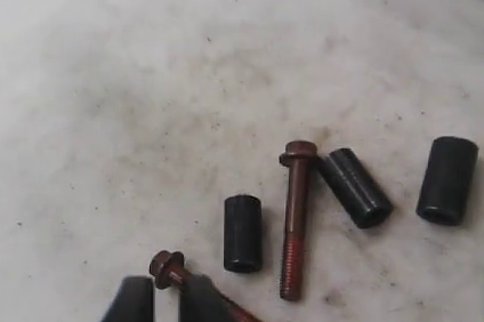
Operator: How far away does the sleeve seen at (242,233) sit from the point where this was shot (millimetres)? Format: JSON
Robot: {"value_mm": 258}
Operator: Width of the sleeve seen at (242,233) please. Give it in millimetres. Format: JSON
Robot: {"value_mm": 18}
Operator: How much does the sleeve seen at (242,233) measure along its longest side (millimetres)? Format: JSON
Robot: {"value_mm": 37}
